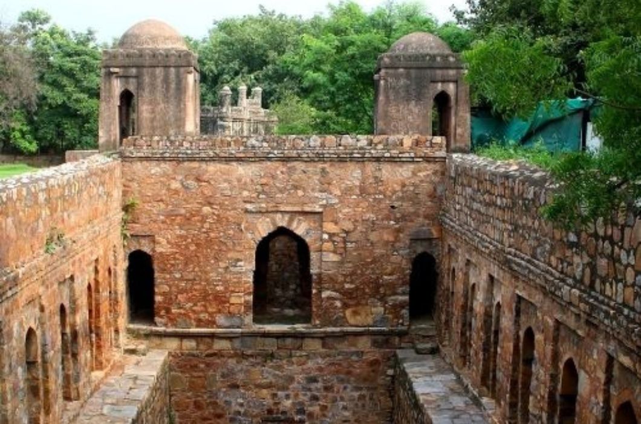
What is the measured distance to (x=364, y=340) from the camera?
1372 centimetres

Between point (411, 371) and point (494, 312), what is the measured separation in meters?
2.87

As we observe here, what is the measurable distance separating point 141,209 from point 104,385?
2.99m

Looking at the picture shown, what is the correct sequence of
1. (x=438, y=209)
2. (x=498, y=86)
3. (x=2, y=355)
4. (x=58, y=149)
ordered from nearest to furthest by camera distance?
1. (x=498, y=86)
2. (x=2, y=355)
3. (x=438, y=209)
4. (x=58, y=149)

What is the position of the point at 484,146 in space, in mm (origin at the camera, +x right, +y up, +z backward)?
(3134, 1246, -16969)

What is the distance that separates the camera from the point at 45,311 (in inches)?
353

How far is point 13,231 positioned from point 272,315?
25.4 ft

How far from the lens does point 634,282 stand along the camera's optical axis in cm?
545

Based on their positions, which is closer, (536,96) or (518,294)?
(536,96)

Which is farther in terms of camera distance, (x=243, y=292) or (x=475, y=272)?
(x=243, y=292)

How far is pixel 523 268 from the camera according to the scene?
8.19 m

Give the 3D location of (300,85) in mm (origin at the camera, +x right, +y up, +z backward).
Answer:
(-844, 5250, -36875)

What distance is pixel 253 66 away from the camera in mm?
42156

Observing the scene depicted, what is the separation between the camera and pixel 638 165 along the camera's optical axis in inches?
169

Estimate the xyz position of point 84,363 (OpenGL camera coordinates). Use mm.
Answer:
(-2839, -1814, -10648)

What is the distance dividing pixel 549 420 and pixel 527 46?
418 centimetres

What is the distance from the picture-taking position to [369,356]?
45.0 ft

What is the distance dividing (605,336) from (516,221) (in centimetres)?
257

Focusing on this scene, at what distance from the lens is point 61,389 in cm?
970

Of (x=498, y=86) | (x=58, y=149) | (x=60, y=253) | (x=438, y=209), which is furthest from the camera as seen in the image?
(x=58, y=149)

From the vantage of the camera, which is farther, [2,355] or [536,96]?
[2,355]

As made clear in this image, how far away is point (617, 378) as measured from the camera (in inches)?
236

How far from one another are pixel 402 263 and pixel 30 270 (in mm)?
6572
